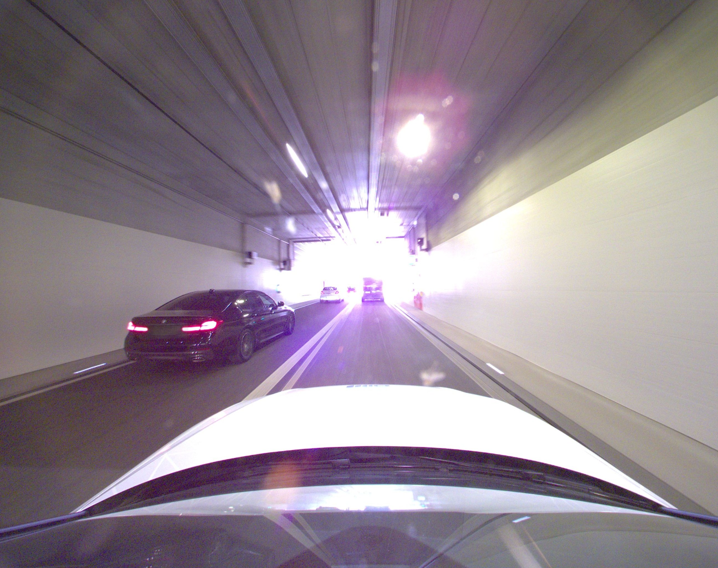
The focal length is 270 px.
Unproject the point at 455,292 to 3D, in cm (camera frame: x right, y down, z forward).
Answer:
(308, 34, 901)

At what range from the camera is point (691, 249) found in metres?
2.47

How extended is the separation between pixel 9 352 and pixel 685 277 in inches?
368

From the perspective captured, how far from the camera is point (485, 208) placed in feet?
21.4

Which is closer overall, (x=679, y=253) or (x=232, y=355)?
(x=679, y=253)

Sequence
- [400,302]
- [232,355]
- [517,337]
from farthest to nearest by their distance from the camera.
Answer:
[400,302] → [517,337] → [232,355]

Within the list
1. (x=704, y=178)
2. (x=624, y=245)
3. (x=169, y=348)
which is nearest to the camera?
(x=704, y=178)

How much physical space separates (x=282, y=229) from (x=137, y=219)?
972cm

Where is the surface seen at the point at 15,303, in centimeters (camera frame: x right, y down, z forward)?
(-605, 36, 466)

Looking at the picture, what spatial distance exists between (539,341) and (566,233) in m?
1.91

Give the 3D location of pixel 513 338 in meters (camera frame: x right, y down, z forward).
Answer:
(3.11, 1.16, 5.60)

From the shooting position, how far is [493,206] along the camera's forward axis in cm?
616

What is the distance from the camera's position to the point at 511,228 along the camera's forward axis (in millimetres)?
5468

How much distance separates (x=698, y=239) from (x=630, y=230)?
64cm

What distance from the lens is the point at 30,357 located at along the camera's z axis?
15.9 ft

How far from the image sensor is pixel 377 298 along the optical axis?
75.0 feet

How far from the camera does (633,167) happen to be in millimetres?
2981

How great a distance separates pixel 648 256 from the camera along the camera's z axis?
9.34ft

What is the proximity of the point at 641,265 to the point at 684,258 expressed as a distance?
41 centimetres

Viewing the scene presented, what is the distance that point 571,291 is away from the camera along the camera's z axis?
12.9ft

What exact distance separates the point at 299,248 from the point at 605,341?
21418 mm

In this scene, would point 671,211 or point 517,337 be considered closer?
point 671,211

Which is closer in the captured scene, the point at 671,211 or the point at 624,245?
the point at 671,211
